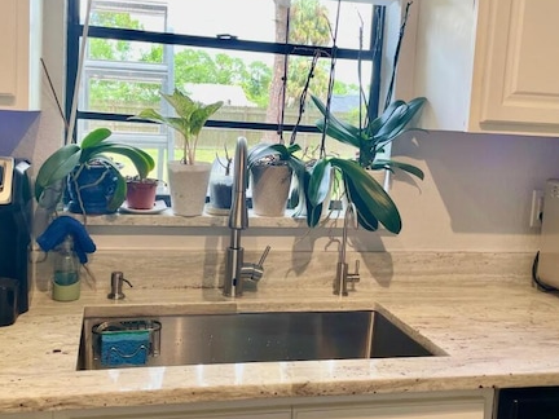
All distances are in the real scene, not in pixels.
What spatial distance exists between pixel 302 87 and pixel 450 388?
1.06 metres

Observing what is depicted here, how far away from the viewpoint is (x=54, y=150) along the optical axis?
5.34 feet

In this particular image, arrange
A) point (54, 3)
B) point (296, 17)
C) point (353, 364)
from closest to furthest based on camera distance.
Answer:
1. point (353, 364)
2. point (54, 3)
3. point (296, 17)

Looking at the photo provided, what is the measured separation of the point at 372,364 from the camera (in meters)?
1.30

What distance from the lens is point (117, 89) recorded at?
1781 mm

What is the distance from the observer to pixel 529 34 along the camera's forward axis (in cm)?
156

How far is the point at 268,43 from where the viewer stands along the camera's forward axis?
188 centimetres

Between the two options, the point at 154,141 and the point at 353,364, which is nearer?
the point at 353,364

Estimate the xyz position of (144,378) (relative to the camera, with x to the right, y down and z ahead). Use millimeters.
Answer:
(-258, 321, 1138)

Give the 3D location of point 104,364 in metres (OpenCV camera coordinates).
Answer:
(-0.44, 0.38, 1.48)

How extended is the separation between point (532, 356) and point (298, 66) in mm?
1082

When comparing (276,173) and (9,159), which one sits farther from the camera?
(276,173)

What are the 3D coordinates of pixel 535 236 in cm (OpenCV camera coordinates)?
(85, 9, 204)

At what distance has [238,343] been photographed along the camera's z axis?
167 cm

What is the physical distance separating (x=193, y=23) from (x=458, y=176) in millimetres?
970

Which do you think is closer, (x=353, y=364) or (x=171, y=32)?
(x=353, y=364)

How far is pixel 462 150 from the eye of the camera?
1939 millimetres

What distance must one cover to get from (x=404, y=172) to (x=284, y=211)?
408 mm

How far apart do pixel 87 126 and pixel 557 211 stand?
4.81 feet

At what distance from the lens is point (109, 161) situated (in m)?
1.63

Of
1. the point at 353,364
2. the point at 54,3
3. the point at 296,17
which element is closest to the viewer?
the point at 353,364

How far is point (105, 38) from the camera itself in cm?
174

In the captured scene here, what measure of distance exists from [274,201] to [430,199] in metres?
0.52
